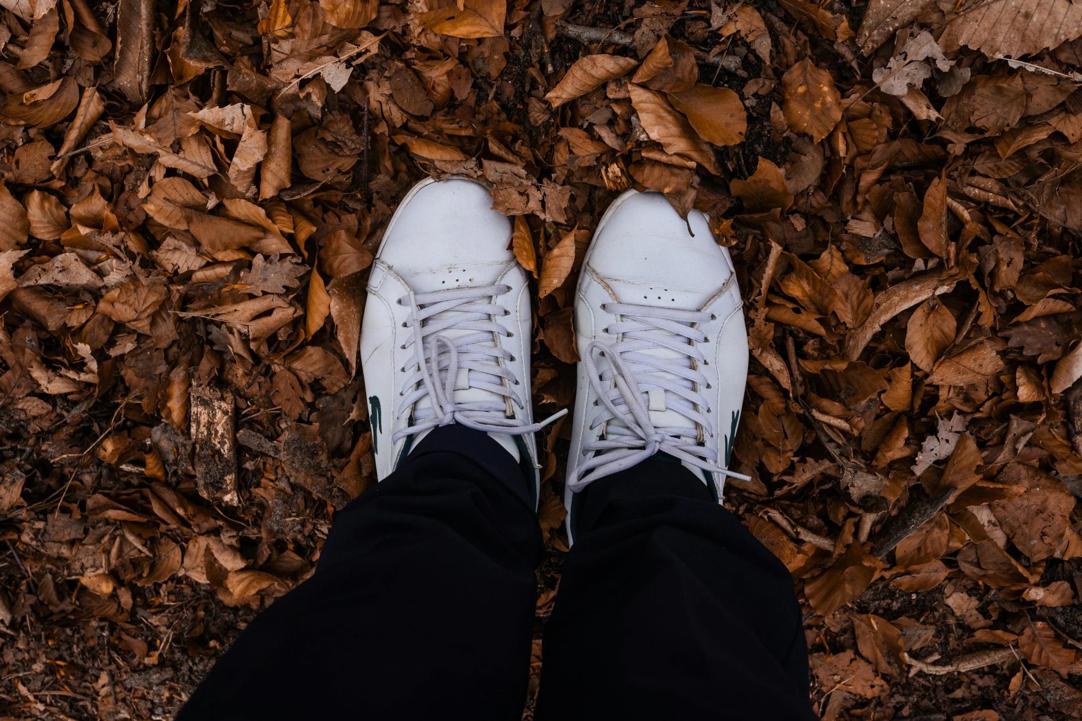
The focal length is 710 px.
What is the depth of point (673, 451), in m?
0.439
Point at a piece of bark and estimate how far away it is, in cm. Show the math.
Pixel: (214, 444)
Edge pixels: (208, 386), (221, 502)
Size in pixels = √((221 − 208)² + (502 − 386)²) = 117 px
True size ≈ 7.9 cm
Distance from the camera = focal length × true size / size in pixels = 710 × 7.9 / 117 = 47.9 cm
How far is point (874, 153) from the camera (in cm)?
43.8
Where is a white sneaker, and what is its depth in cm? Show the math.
Pixel: (656, 346)
Edge pixels: (571, 537), (662, 197)
Size in pixels = √((662 − 571)² + (537 − 197)²) = 352 px
True size ≈ 23.8 cm
Distance from the camera = focal length × true size / size in pixels = 710 × 23.8 / 352 = 48.0 cm
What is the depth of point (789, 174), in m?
0.445
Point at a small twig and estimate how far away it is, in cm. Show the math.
Pixel: (630, 42)
Edge pixels: (556, 27), (740, 64)
Size in pixels = √((740 − 556)² + (64 − 27)²) = 188 px
True size ≈ 11.6 cm
Distance from the camera = focal length × true size / size in pixels = 710 × 11.6 / 188 = 43.8 cm
